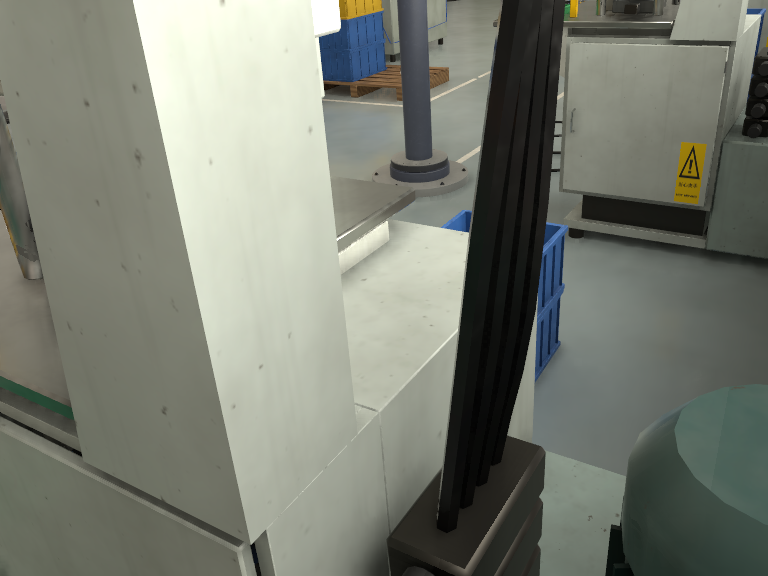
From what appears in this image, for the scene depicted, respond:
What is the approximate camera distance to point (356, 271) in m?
1.031

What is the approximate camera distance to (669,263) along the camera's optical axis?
2859 millimetres

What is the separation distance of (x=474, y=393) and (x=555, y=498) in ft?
1.897

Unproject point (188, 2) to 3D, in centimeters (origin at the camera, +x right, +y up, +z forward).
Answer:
(-11.8, 17.2, 42.3)

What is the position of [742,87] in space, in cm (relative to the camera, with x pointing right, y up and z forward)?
(145.7, 81.5, 285.6)

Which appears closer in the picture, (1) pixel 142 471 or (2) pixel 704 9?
(1) pixel 142 471

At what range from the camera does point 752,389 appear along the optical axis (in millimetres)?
611

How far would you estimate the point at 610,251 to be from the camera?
2.994 m

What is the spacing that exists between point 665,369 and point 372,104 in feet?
13.158

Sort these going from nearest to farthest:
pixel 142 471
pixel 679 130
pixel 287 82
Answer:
1. pixel 287 82
2. pixel 142 471
3. pixel 679 130

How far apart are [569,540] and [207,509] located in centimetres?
61.8

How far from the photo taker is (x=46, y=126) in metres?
0.485

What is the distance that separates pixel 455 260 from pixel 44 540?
25.78 inches

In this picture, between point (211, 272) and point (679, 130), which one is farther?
point (679, 130)

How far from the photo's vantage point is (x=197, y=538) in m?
0.638

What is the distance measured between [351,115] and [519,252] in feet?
16.386

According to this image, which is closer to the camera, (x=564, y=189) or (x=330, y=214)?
(x=330, y=214)

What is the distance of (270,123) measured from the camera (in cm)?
50.5

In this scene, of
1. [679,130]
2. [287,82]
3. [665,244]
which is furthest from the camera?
[665,244]

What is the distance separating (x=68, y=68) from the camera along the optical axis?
44.5 cm

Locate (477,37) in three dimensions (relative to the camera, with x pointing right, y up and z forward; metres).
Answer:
(1.117, 2.992, 8.394)

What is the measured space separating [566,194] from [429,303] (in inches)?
113.21

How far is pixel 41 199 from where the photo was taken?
0.529 metres
